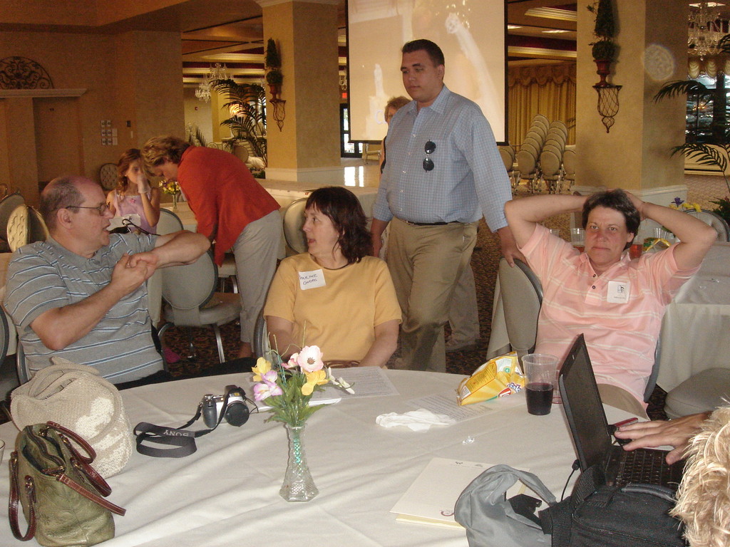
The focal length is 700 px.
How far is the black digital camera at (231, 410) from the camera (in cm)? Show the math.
Edges: (200, 411), (250, 411)
Actual size ≈ 12.5 cm
Size in pixels = 250 − 200 = 50 px
Depth = focal length × actual size / size in pixels = 700 × 12.5 / 50 = 175.0 cm
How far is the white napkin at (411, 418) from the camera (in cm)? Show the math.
Edges: (375, 422), (456, 422)
Actual size ≈ 20.0 cm
Size in pixels = 456 − 375 = 81 px
Depth = focal length × actual size / size in pixels = 700 × 20.0 / 81 = 172.8 cm
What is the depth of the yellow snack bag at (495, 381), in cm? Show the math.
Edges: (457, 390), (522, 370)
Actual size ≈ 17.9 cm
Size in pixels = √((522 − 457)² + (390 − 370)²) = 68 px
Depth = focal length × actual size / size in pixels = 700 × 17.9 / 68 = 184.3 cm
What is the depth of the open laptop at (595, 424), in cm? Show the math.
Edges: (567, 353), (675, 489)
Actual size ≈ 36.4 cm
Size in pixels = √((675 − 567)² + (489 − 353)²) = 174 px
Depth = focal length × actual size / size in pixels = 700 × 36.4 / 174 = 146.4 cm
